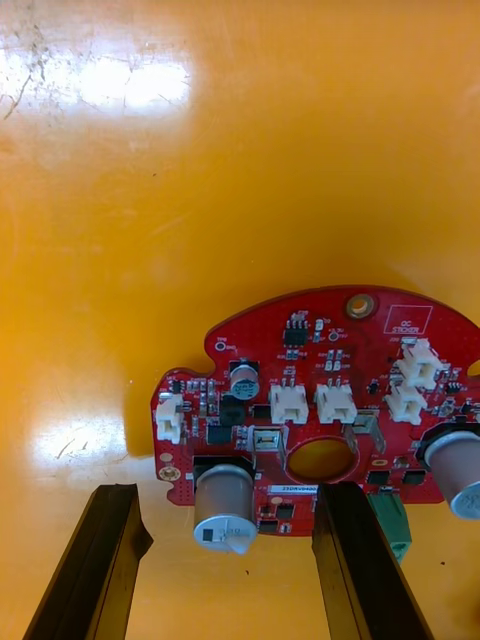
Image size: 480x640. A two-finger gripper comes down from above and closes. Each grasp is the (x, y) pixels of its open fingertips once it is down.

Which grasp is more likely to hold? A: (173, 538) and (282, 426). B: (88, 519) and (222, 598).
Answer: A

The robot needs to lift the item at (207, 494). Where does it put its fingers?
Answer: [[154, 489], [294, 486]]

